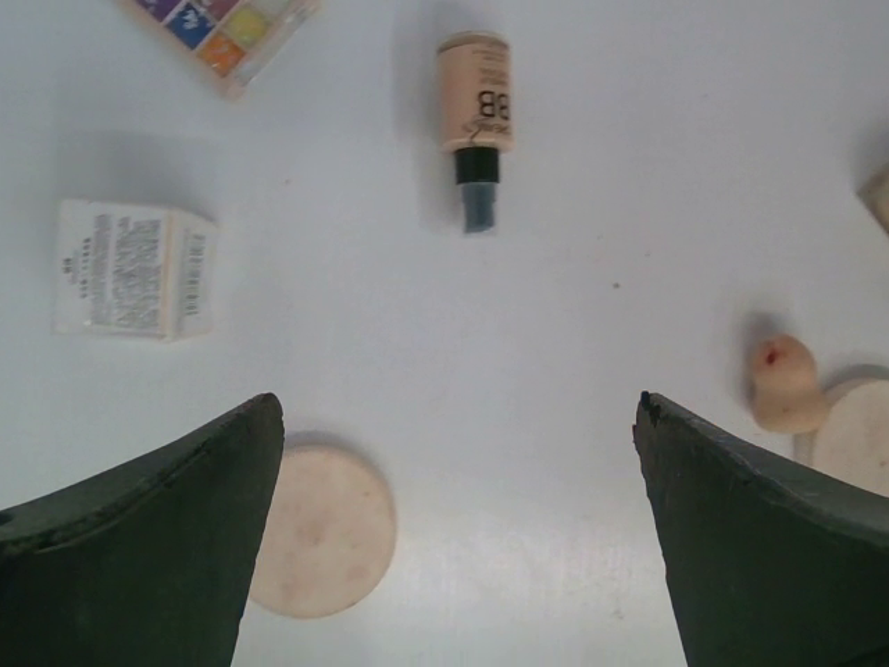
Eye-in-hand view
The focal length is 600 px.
Which way should the wrist camera pan, left or right, to push the colourful palette out of the image soonest?
Right.
Listing them left to right as the camera sees them, which should I name first, the colourful palette or the peach BB bottle at (472, 113)?
The colourful palette.
Which way does the peach BB bottle at (472, 113) slide in the picture if it's pulled toward the beige sponge, left or right?
Right.
If the image centre were the origin and the x-axis pointed right, would the beige sponge's x value be negative or positive?
Positive.
